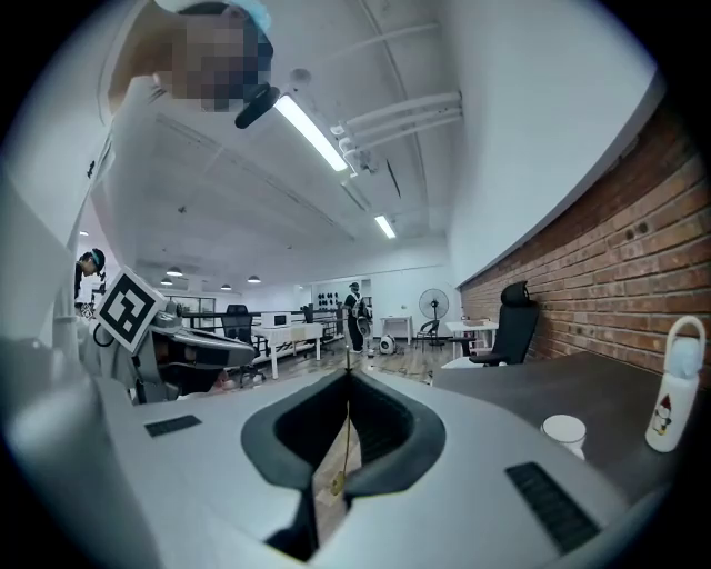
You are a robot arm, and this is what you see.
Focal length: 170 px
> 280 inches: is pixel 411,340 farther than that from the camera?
No.
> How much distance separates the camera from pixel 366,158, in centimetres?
About 189.1 centimetres.
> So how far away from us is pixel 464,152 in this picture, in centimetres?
About 134.2 centimetres.
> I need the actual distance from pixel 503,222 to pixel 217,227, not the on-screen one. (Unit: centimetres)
About 541.7 centimetres.
